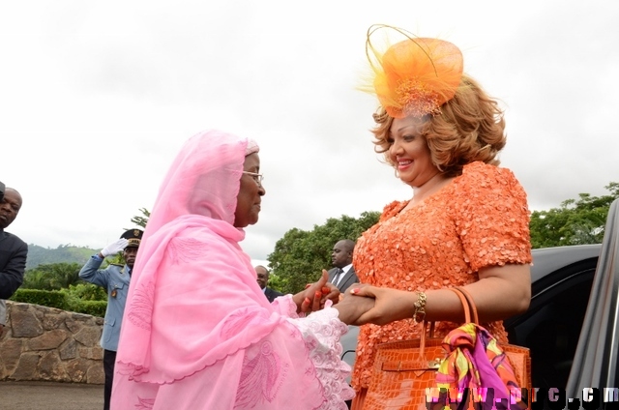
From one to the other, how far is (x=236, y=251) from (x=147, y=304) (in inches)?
14.0

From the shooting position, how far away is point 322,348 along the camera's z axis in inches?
85.4

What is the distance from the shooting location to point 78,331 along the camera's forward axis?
36.5ft

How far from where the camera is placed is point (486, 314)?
6.47 ft

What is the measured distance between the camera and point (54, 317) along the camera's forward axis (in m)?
10.9

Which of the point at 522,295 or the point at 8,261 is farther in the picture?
the point at 8,261

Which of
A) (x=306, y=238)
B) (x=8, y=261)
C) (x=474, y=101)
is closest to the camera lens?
(x=474, y=101)

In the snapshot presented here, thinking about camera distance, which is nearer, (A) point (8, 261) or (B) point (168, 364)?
(B) point (168, 364)

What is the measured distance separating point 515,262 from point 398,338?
0.44 m

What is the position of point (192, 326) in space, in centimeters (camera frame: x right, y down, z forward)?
(-34, 35, 206)

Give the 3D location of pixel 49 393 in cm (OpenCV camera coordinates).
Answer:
(-368, 267, 1002)

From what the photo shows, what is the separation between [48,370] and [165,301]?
381 inches

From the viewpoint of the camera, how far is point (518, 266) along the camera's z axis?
79.2 inches

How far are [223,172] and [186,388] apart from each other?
779 mm

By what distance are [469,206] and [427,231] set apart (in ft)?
0.48

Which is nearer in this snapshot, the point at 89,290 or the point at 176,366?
the point at 176,366

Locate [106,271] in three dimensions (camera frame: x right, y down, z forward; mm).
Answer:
(-2435, 796, 8492)

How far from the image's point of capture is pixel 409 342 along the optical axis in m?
2.04

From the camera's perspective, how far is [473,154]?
230 centimetres

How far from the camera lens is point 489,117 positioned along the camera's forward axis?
2.34 m

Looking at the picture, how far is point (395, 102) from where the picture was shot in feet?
7.87

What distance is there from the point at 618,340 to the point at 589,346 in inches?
3.4

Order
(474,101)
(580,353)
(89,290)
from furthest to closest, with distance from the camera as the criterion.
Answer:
(89,290) > (474,101) > (580,353)
